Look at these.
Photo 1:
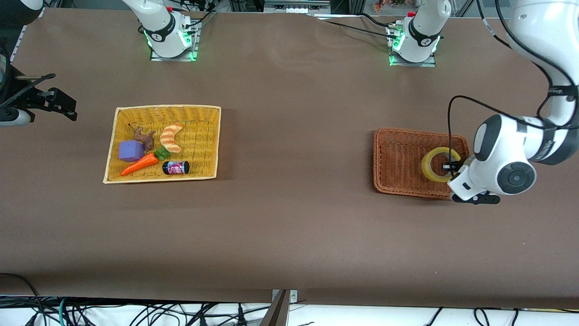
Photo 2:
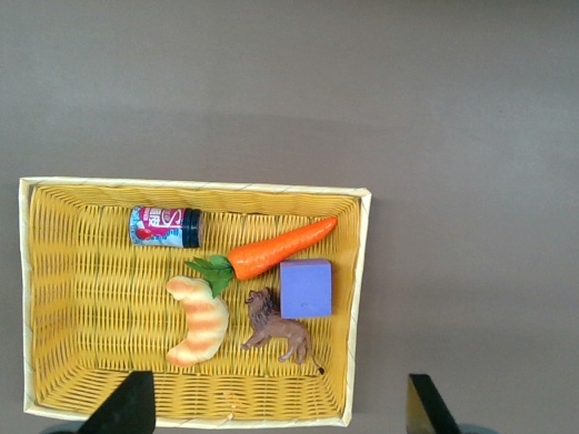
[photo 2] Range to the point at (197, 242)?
51.6cm
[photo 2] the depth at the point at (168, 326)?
56.2cm
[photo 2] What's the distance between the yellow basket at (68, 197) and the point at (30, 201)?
3.9cm
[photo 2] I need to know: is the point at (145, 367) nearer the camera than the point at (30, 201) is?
No
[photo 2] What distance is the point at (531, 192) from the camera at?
55.6cm
